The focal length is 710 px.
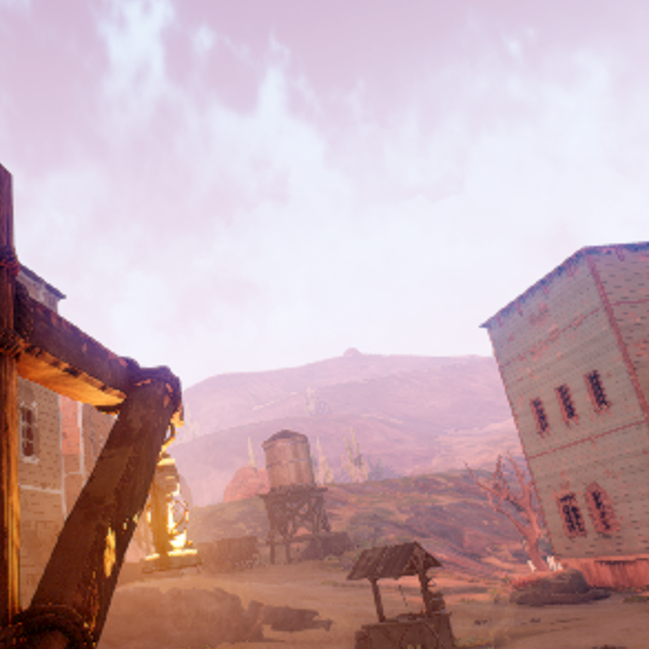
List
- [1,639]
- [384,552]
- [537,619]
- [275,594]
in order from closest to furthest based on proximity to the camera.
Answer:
[1,639] → [384,552] → [537,619] → [275,594]

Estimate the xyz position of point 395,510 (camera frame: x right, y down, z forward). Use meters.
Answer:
(4.59, 12.90, 52.49)

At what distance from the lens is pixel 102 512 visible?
1.82 meters

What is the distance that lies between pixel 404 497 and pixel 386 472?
26.5 m

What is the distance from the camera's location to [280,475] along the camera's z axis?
3878 centimetres

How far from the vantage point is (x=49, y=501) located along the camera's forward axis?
62.5 feet

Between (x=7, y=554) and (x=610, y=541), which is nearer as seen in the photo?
(x=7, y=554)

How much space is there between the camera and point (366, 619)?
23327 mm

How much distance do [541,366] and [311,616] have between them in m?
13.6

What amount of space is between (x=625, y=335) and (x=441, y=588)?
1203 cm

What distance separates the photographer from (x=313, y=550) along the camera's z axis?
138 ft

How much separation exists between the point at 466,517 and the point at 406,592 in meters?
25.3

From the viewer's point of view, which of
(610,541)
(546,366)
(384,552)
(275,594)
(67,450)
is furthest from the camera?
(67,450)

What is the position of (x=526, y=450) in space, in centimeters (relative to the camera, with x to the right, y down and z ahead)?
(833, 524, 3240)

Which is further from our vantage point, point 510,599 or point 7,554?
point 510,599

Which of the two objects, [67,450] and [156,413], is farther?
[67,450]

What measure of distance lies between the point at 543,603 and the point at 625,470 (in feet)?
17.4

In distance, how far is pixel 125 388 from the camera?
2.44 meters

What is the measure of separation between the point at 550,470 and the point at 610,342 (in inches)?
275

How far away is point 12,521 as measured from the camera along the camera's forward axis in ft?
5.00

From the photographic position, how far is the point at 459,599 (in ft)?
88.3

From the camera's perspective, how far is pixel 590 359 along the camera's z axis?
27.5 m

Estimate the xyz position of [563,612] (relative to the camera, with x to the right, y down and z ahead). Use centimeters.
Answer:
(672, 825, 2262)
